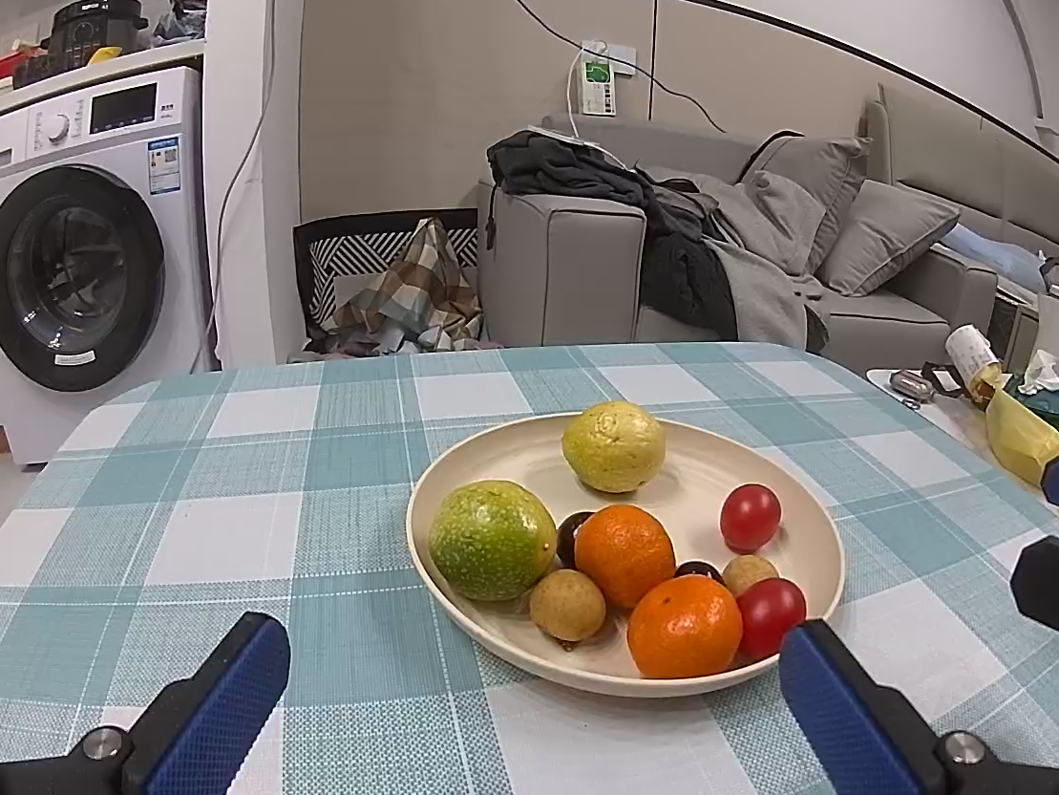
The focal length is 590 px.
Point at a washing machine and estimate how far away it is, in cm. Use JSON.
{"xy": [81, 270], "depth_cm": 104.2}
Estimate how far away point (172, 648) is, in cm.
19.7
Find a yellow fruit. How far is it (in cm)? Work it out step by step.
Position in the image: (613, 447)
Edges: (575, 474), (657, 419)
Span in pixels = √((657 - 575)² + (474 - 419)²) = 99 px
Actual span ≈ 5.0 cm
Depth = focal length · actual span / span in pixels = 590 · 5.0 / 99 = 29.8 cm
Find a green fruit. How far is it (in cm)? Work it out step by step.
Position in the image: (492, 540)
Edges: (426, 541), (556, 541)
Span in pixels = 556 - 426 = 130 px
Actual span ≈ 4.9 cm
Depth = focal length · actual span / span in pixels = 590 · 4.9 / 130 = 22.2 cm
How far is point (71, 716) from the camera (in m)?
0.155
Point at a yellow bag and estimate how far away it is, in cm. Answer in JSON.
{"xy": [1022, 433], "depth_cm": 50.9}
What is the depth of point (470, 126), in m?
1.487
